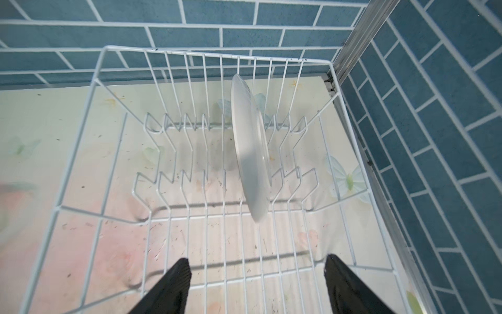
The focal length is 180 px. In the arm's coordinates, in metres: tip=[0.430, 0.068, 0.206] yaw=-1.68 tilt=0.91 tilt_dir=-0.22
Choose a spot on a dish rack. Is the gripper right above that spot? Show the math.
Dish rack: at (162, 51)
Spot straight below the gripper: (236, 257)
Error right in the picture: about -0.117 m
Error up in the picture: about 0.244 m
Picture right, in the arm's axes = (cos(yaw), sin(yaw)) = (cos(-1.68), sin(-1.68)) = (-0.109, -0.994)
Picture up, in the arm's axes = (-sin(yaw), cos(yaw)) = (0.994, -0.109)
Move = error right * picture right + error up * picture up = -0.117 * (-0.109, -0.994) + 0.244 * (0.994, -0.109) = (0.255, 0.090) m
Goal = tip + move = (0.430, 0.068) + (0.255, 0.090) = (0.685, 0.158) m
Length of the move = sqrt(0.255^2 + 0.090^2) = 0.270 m
Lined up (within 0.02 m)? 0.270 >= 0.02, so no
